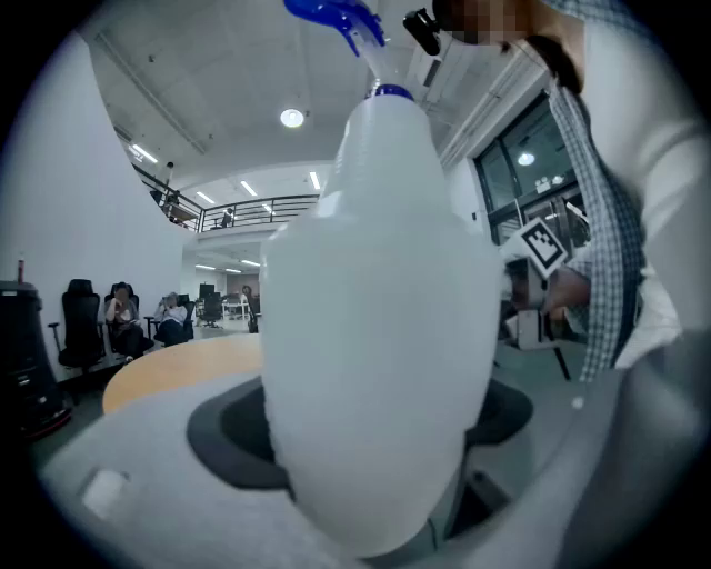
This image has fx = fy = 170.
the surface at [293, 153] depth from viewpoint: 325 centimeters
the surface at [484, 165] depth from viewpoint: 263 centimeters
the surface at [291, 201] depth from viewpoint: 374 centimeters
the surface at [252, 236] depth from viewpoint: 322 centimeters
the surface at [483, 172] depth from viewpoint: 268 centimeters
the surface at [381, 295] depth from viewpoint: 5 centimeters
